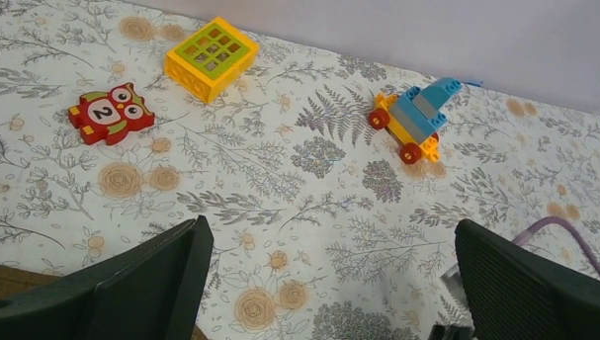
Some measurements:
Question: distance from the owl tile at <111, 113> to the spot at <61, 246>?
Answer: approx. 0.136 m

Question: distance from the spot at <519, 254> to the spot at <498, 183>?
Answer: approx. 0.569 m

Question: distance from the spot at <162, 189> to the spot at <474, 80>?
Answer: approx. 0.542 m

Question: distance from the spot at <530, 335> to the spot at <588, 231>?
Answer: approx. 0.687 m

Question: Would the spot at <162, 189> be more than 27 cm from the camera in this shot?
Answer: yes

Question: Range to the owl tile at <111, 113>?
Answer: approx. 0.440 m

